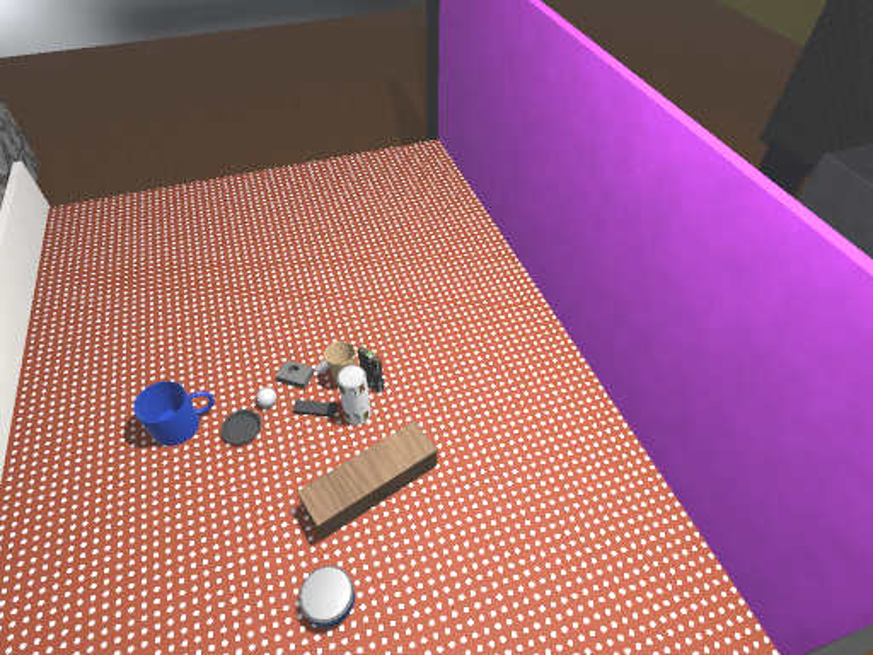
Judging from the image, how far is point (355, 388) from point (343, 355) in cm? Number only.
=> 16.1
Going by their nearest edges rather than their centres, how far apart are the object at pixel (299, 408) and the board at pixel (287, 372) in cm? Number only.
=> 3.3
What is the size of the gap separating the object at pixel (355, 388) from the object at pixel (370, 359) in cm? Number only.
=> 3.9
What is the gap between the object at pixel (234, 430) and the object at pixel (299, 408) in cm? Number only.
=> 6.2
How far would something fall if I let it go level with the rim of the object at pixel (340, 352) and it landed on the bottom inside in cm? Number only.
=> 9.2
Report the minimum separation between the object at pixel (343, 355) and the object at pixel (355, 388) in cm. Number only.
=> 3.4
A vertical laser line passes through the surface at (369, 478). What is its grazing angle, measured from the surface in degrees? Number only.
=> 89
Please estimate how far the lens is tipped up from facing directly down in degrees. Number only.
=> 41
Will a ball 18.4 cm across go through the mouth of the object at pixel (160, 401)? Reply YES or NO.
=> NO
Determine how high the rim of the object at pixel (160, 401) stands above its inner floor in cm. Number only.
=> 8.6
